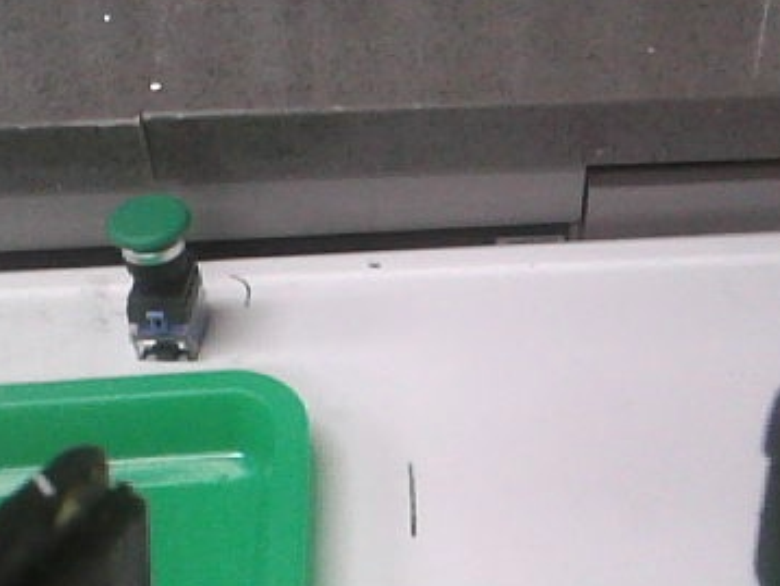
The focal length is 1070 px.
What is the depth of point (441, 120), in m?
0.538
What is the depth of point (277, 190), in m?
0.571
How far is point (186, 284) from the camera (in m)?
0.515
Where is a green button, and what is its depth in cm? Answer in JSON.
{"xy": [147, 225], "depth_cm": 49.5}
